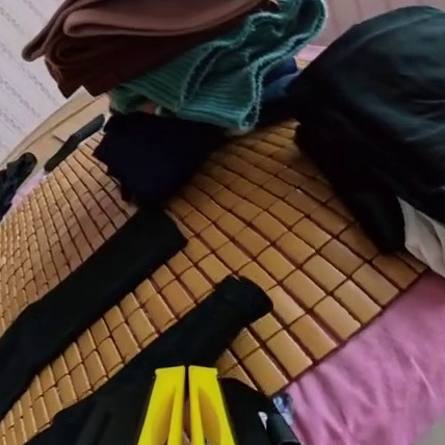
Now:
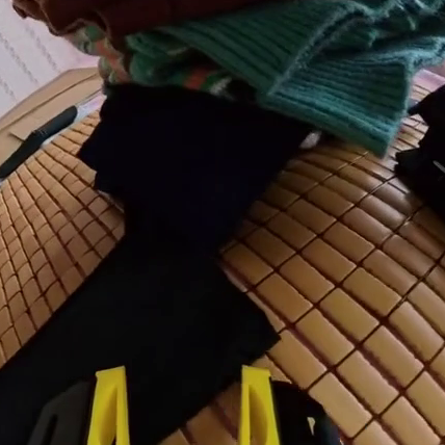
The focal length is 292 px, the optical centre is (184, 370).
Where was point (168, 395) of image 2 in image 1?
[127, 274]
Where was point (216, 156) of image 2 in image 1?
[161, 150]
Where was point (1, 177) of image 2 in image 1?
[47, 170]
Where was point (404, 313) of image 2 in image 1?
[265, 219]
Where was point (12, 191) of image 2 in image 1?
[56, 180]
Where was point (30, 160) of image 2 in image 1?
[69, 157]
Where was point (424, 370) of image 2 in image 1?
[271, 246]
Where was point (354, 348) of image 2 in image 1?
[228, 241]
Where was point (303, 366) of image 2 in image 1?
[198, 253]
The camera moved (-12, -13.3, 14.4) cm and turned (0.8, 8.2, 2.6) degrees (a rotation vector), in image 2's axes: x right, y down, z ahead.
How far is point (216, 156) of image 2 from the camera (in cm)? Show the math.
Same point in image 1: (161, 150)
Lens distortion: too large to triangulate
Depth by eye ≈ 19.1 cm
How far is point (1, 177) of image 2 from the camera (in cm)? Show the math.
Same point in image 1: (47, 170)
Lens distortion: too large to triangulate
Depth by eye ≈ 53.4 cm
